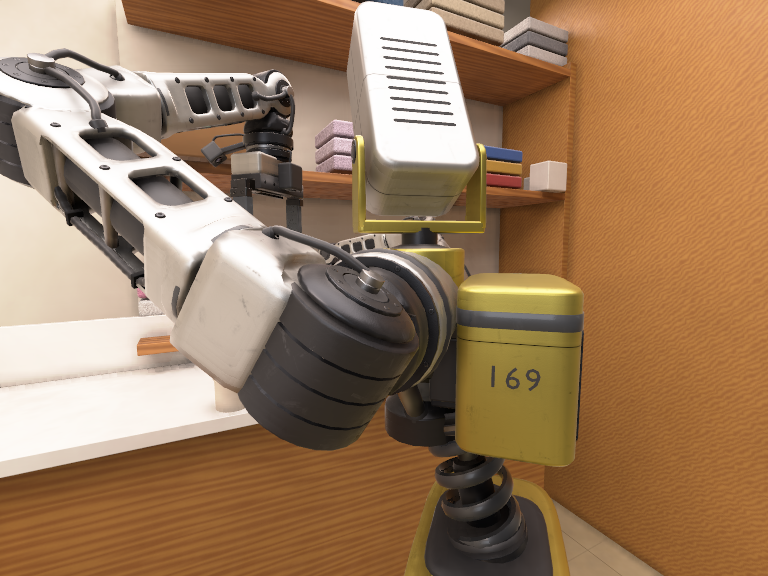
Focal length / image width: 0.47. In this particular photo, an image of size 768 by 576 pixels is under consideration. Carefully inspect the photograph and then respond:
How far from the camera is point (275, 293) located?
0.20m

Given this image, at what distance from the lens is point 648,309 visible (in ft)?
4.70

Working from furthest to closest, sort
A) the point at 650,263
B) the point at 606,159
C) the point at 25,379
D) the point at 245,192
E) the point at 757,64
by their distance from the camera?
the point at 606,159 > the point at 650,263 > the point at 757,64 > the point at 25,379 > the point at 245,192

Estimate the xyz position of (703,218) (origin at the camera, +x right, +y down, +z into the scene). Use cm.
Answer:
(106.9, -23.2, 126.4)

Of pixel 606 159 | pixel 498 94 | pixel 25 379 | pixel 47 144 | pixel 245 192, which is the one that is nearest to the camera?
pixel 47 144

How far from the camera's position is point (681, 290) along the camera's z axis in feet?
4.37

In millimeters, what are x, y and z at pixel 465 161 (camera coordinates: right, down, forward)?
(87, -134, 401)

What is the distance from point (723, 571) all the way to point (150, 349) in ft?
6.38

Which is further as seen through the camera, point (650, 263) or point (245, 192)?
point (650, 263)

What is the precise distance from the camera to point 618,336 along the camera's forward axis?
1.54 metres

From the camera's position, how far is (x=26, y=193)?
46.35 inches

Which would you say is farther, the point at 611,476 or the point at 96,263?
the point at 611,476

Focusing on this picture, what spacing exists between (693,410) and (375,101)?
1555mm

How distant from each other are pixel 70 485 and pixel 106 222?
0.72 meters

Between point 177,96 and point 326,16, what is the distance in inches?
40.63

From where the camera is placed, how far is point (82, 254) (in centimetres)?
125.5

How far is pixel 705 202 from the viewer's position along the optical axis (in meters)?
1.26

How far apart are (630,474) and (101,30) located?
2501 millimetres

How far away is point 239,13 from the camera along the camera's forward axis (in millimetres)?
1169

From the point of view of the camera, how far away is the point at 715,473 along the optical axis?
127.3 centimetres

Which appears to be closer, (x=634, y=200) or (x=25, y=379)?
(x=25, y=379)

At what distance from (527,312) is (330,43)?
1.39 meters

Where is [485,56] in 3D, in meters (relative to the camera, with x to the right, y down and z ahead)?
(0.388, -0.884, 1.443)
